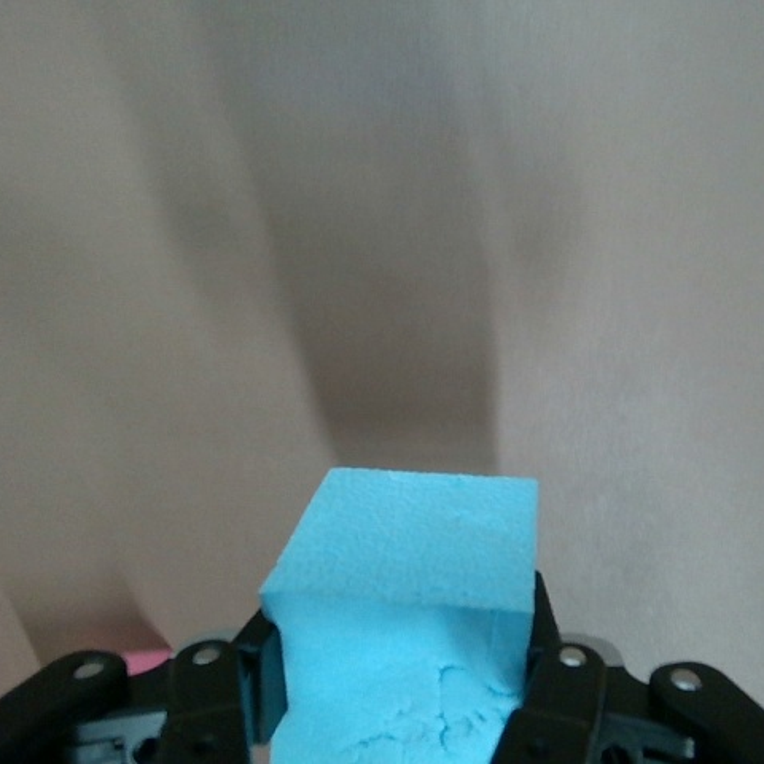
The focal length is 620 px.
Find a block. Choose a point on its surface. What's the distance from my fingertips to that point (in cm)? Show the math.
Where the fingertips would meet: at (413, 622), depth ~ 16.4 cm
Block: at (400, 589), depth ~ 12.4 cm
Forward = object depth - fingertip depth = 12.4 - 16.4 = -4.0 cm
Right of the fingertips ~ 0.0 cm
Down from the fingertips ~ -2.2 cm
Distance = sqrt(forward**2 + right**2 + down**2) = sqrt((-4.0)**2 + 0.0**2 + (-2.2)**2) = 4.6 cm
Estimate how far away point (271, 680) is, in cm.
12.3
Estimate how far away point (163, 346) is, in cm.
23.7
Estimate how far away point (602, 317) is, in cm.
21.9
